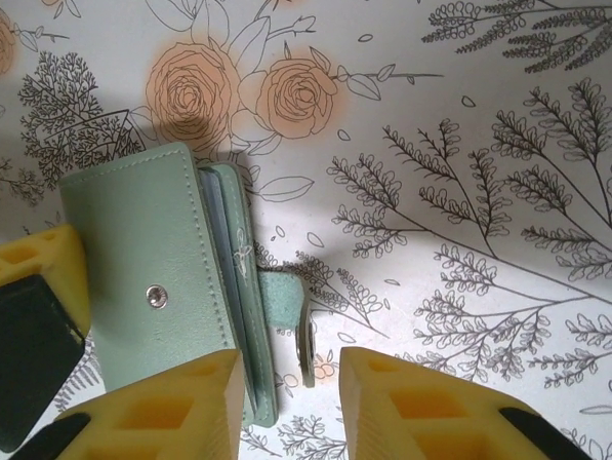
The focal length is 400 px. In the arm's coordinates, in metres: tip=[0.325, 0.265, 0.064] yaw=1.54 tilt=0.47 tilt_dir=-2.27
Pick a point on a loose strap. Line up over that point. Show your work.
Loose strap: pixel (294, 311)
Spot straight below the gripper: (343, 293)
Gap right in the picture ≈ -0.019 m
Gap up in the picture ≈ -0.009 m
Picture right, in the arm's axes = (cos(yaw), sin(yaw)) = (cos(1.54), sin(1.54)) = (0.031, 1.000)
Picture up, in the arm's axes = (-sin(yaw), cos(yaw)) = (-1.000, 0.031)
Move = gap right × picture right + gap up × picture up = -0.019 × (0.031, 1.000) + (-0.009) × (-1.000, 0.031) = (0.008, -0.019) m
Goal = tip + move = (0.325, 0.265) + (0.008, -0.019) = (0.333, 0.246) m
Length of the move = √(0.008² + (-0.019)²) = 0.021 m
Already lined up (within 0.02 m)? 0.021 ≥ 0.02, so no
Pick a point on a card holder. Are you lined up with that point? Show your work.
Card holder: pixel (150, 264)
Spot straight below the gripper: (343, 293)
Gap right in the picture ≈ -0.066 m
Gap up in the picture ≈ 0.010 m
Picture right, in the arm's axes = (cos(yaw), sin(yaw)) = (cos(1.54), sin(1.54)) = (0.031, 1.000)
Picture up, in the arm's axes = (-sin(yaw), cos(yaw)) = (-1.000, 0.031)
Move = gap right × picture right + gap up × picture up = -0.066 × (0.031, 1.000) + 0.010 × (-1.000, 0.031) = (-0.012, -0.066) m
Goal = tip + move = (0.325, 0.265) + (-0.012, -0.066) = (0.313, 0.199) m
Length of the move = √((-0.012)² + (-0.066)²) = 0.067 m
Lined up (within 0.02 m)? 0.067 ≥ 0.02, so no
